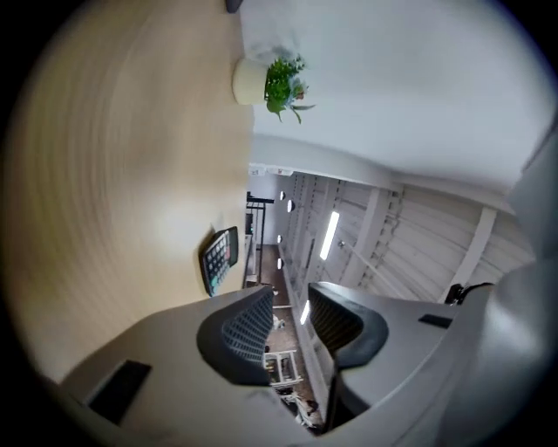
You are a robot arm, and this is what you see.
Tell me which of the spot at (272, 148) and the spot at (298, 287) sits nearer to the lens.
spot at (272, 148)
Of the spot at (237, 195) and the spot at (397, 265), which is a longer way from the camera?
spot at (397, 265)
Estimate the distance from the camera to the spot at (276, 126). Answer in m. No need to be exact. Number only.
0.79
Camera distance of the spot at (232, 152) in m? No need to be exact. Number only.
0.36
